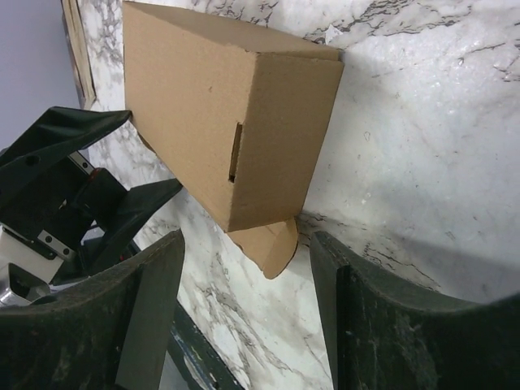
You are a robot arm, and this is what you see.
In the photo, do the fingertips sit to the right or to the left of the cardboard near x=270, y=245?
Left
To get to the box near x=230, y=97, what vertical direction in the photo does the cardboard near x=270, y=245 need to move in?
Up
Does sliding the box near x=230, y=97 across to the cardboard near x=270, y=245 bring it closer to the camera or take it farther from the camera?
Farther
